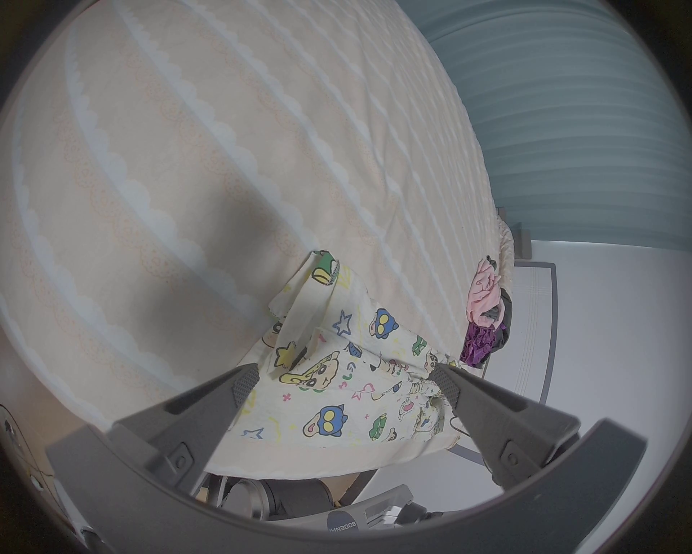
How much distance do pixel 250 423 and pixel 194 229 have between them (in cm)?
14.9

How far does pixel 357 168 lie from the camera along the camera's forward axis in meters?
0.197

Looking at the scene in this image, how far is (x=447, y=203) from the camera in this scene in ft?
1.242

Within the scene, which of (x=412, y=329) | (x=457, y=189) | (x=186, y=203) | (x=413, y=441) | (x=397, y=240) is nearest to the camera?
(x=186, y=203)

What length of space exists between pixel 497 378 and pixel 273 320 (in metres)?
1.404

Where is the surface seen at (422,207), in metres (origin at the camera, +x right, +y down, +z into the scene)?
(0.133, -0.121, 0.297)

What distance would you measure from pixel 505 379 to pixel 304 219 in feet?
4.678

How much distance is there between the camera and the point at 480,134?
2.900ft

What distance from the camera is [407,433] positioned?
11.91 inches

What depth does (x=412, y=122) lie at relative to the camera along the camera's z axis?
0.921ft

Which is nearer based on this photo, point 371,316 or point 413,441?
point 371,316

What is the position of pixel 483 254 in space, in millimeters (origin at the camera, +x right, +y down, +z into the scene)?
(567, -91, 658)

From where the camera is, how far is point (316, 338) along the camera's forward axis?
0.398 ft

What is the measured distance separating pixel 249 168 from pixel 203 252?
0.239 feet

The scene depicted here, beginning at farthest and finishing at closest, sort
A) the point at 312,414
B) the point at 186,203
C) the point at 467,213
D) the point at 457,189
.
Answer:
the point at 467,213 > the point at 457,189 > the point at 312,414 > the point at 186,203

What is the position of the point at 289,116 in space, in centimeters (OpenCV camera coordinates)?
(-5.3, -15.1, 13.8)

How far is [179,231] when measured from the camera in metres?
0.097

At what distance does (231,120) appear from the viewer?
108mm

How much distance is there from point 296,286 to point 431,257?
0.881 ft

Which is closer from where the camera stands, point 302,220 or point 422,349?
point 302,220

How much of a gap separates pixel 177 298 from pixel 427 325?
36.0cm

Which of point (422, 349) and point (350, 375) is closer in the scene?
point (350, 375)

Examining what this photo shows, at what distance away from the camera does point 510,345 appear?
3.143ft
